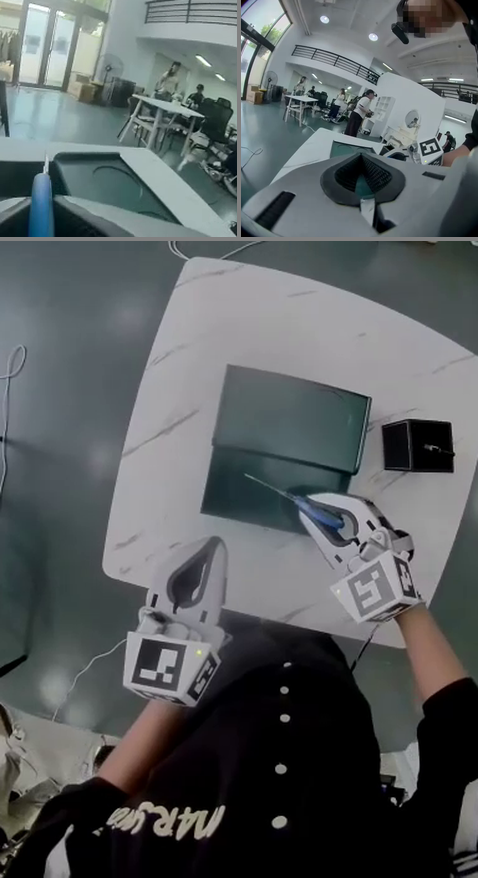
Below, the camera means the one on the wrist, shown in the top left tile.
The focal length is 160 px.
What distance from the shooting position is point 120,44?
16.756ft

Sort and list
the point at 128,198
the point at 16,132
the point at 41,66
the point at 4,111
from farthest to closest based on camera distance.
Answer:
1. the point at 41,66
2. the point at 16,132
3. the point at 4,111
4. the point at 128,198

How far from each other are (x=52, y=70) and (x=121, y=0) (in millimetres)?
3108

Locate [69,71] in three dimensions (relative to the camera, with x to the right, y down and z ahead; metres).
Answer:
(-1.374, -1.411, 4.562)

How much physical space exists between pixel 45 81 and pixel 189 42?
4147 millimetres

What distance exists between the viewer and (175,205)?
0.376 m

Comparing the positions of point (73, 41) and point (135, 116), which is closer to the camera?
point (135, 116)

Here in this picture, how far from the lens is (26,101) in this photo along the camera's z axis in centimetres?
291.9

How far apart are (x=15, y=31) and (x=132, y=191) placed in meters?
4.398

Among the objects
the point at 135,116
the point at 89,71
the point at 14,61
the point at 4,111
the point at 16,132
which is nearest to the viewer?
the point at 4,111

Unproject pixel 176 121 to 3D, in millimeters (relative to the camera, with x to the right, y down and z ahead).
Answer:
(1025, 55, 3011)

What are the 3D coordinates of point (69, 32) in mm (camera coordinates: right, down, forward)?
(-1218, -2474, 4148)

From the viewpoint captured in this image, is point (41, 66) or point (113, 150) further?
point (41, 66)

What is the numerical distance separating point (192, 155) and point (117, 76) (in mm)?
2861

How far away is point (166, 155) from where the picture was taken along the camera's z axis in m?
2.699

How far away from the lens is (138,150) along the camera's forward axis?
59.3 centimetres

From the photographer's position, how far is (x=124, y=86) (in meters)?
5.040

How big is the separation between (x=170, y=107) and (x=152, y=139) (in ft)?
1.634

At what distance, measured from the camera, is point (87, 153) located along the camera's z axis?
293 mm

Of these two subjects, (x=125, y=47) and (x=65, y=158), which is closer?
(x=65, y=158)

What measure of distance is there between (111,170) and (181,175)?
2237mm

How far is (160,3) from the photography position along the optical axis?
4.888 meters

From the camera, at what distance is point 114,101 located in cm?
499.0
